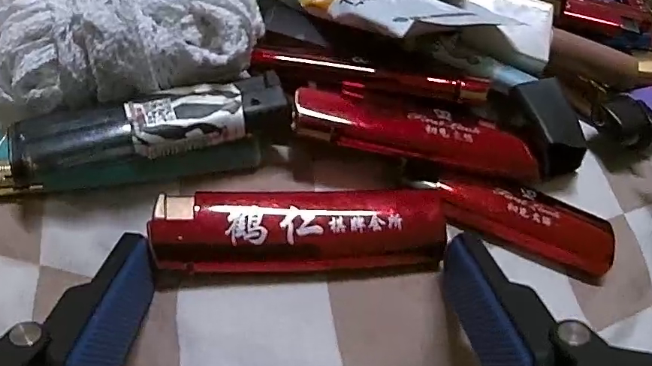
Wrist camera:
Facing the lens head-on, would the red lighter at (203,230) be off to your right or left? right
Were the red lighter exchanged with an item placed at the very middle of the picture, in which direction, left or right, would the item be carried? left
